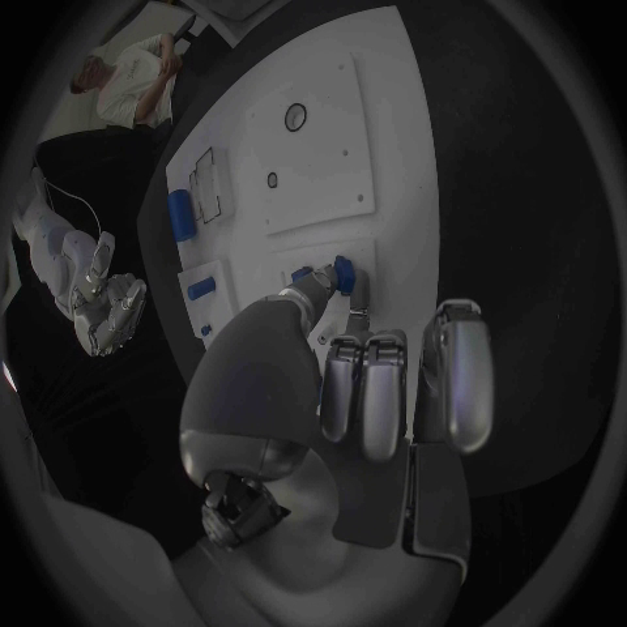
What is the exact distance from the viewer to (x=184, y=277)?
250mm

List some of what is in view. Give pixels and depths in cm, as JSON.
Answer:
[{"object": "blue peg", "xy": [342, 273], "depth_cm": 13.3}]

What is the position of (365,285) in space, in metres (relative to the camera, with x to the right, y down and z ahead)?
(0.037, -0.019, 0.134)

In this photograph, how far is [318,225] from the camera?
147 millimetres

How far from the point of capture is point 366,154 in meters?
0.107

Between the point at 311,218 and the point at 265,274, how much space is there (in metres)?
0.070

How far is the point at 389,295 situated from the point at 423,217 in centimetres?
5.8

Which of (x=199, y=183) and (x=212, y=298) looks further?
(x=212, y=298)

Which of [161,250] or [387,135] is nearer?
[387,135]

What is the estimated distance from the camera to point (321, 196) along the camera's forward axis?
5.13 inches

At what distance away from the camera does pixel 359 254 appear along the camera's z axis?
0.440 ft

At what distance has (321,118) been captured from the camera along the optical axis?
0.354 ft

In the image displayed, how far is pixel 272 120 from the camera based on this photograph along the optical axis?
0.401 ft

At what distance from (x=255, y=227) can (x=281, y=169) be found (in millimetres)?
60

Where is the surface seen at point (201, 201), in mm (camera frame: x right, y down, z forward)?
(-144, -114, 177)

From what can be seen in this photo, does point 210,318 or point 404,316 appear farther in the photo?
point 210,318

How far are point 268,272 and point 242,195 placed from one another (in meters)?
0.078

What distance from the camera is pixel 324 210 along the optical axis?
0.134 meters
